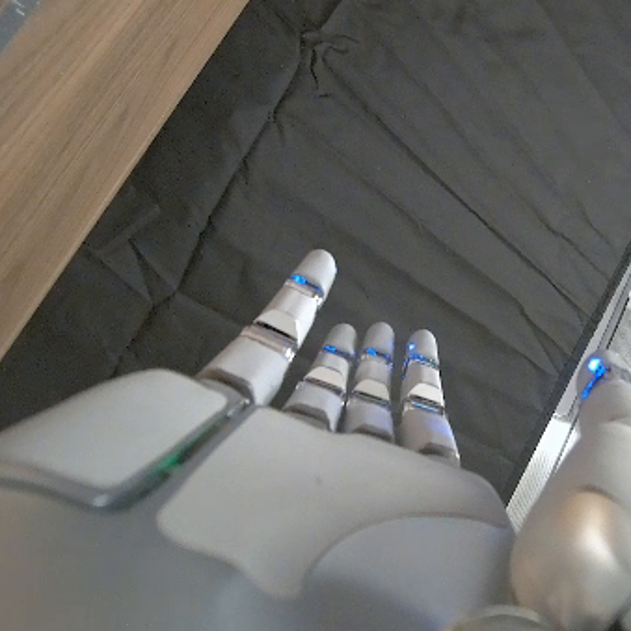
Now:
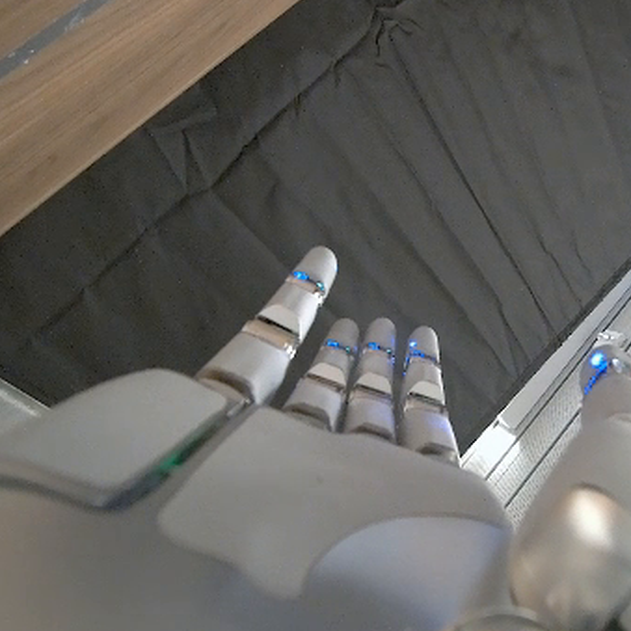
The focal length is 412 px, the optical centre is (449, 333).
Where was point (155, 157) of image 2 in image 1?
[107, 278]
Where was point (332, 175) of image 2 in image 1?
[303, 232]
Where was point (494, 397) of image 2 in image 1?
[539, 403]
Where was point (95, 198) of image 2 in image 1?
[57, 344]
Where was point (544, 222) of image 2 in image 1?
[545, 202]
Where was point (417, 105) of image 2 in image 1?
[374, 125]
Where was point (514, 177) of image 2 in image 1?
[500, 166]
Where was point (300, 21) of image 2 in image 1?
[222, 79]
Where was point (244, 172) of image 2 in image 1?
[208, 261]
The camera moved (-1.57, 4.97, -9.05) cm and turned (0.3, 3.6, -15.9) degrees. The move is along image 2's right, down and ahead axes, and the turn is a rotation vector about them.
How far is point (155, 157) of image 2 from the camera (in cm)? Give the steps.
In image 1: (107, 278)
Lens distortion: small, but non-square pixels can throw off triangulation
Depth: about 60.6 cm
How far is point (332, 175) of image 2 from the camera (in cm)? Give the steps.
In image 1: (303, 232)
Lens distortion: small, but non-square pixels can throw off triangulation
Depth: about 73.5 cm
